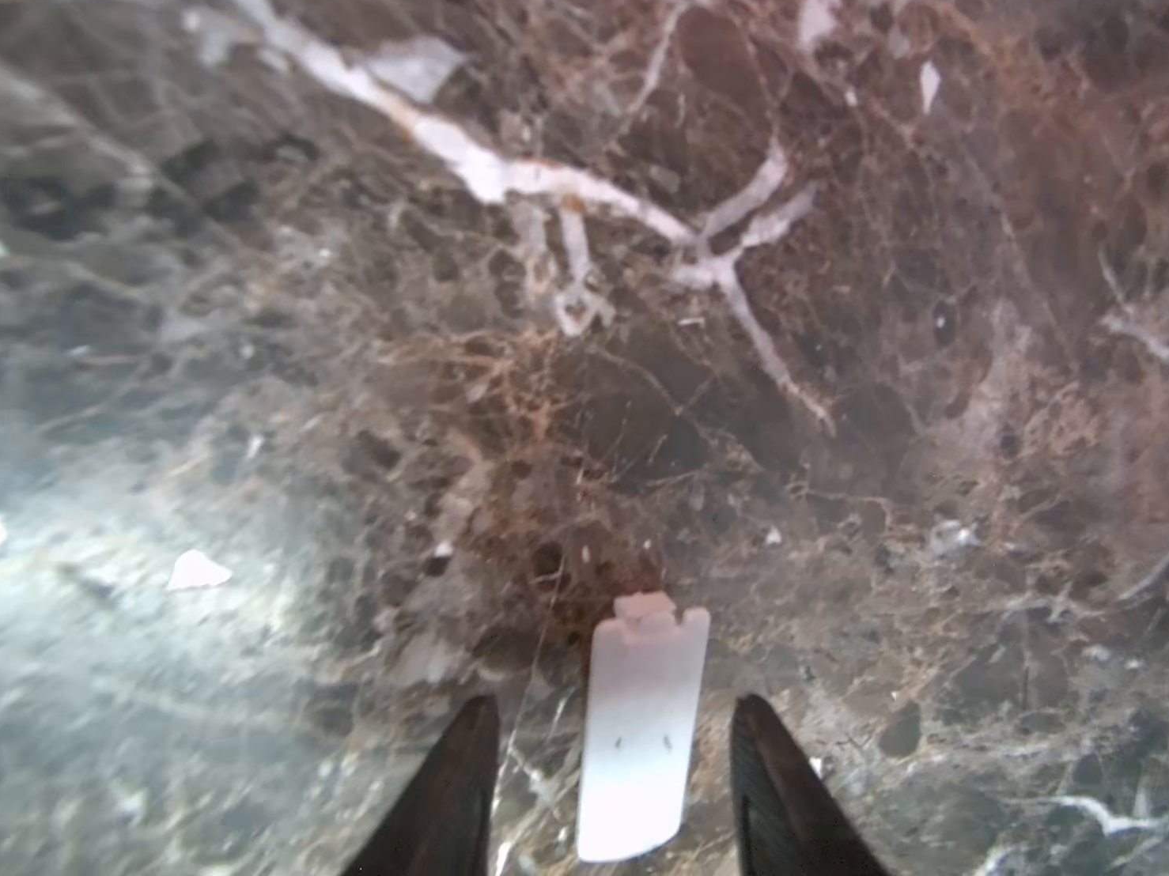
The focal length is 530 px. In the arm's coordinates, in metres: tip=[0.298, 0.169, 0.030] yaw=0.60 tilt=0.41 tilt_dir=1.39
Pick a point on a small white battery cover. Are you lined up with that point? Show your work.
Small white battery cover: at (644, 728)
Going straight down, the gripper lands at: (578, 656)
Error right in the image: about 0.013 m
Error up in the image: about -0.016 m
Image right, in the arm's axes = (cos(yaw), sin(yaw)) = (cos(0.60), sin(0.60)) = (0.825, 0.565)
Image up, in the arm's axes = (-sin(yaw), cos(yaw)) = (-0.565, 0.825)
Move = error right * image right + error up * image up = 0.013 * (0.825, 0.565) + (-0.016) * (-0.565, 0.825) = (0.020, -0.006) m
Goal = tip + move = (0.298, 0.169) + (0.020, -0.006) = (0.318, 0.163) m
Distance to move = sqrt(0.020^2 + (-0.006)^2) = 0.021 m
Lined up (within 0.02 m)? 0.021 >= 0.02, so no
